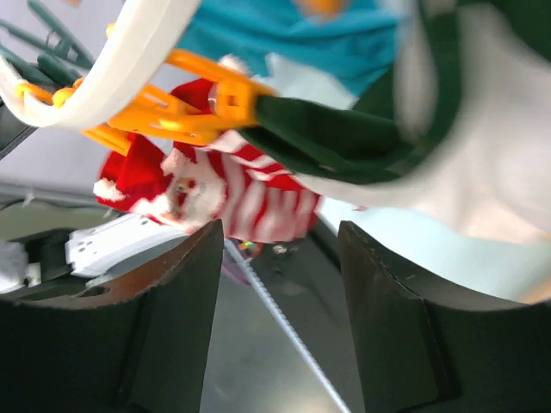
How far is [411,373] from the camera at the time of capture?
0.081 m

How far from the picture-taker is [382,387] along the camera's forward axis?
101 millimetres

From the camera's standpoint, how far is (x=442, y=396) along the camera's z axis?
0.068m

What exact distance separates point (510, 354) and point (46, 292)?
1.934ft

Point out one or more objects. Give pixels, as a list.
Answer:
- sock (250, 202)
- orange clips (172, 116)

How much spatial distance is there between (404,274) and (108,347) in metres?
0.076

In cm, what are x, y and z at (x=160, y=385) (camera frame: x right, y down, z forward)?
(-3.1, 4.2, 8.7)

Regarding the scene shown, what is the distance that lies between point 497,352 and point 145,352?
0.227 ft

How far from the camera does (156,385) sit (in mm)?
84

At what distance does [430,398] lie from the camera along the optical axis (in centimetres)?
7.3

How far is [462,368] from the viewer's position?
0.197ft

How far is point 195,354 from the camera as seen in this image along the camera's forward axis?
11.1 cm

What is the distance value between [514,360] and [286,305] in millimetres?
475

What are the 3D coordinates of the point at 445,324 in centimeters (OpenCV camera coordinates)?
(3.0, 1.9, 6.3)

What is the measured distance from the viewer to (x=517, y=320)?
4.7 cm
